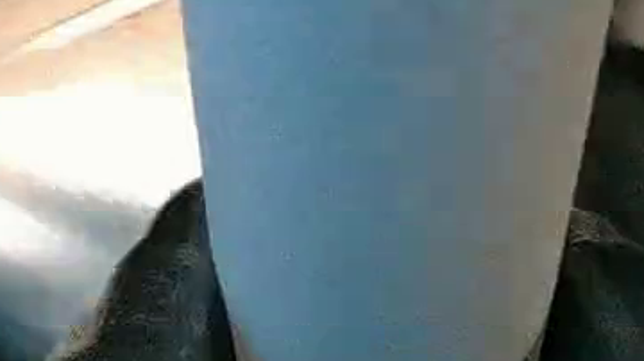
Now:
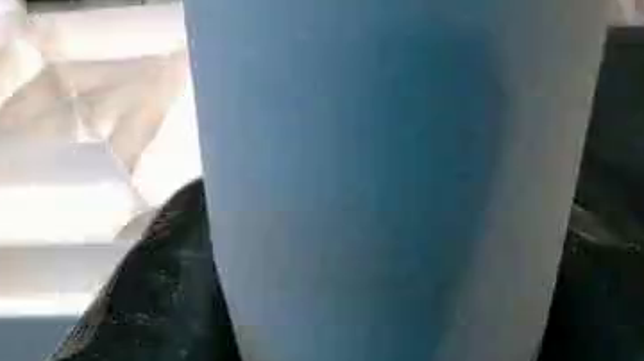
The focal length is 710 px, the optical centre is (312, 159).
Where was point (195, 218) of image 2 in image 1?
on the gripper
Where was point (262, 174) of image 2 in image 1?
moved
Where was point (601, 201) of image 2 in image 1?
out of view
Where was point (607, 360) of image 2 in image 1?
on the gripper
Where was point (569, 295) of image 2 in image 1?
on the gripper
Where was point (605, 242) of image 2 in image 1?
on the gripper
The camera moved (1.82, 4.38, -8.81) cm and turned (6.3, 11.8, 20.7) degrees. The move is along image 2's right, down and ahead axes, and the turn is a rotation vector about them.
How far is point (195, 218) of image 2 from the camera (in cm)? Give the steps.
In image 1: it moves with the camera, so can't triangulate
Depth: about 9.2 cm
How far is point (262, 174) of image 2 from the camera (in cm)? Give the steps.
In image 1: it moved, so can't triangulate
Depth: about 6.9 cm
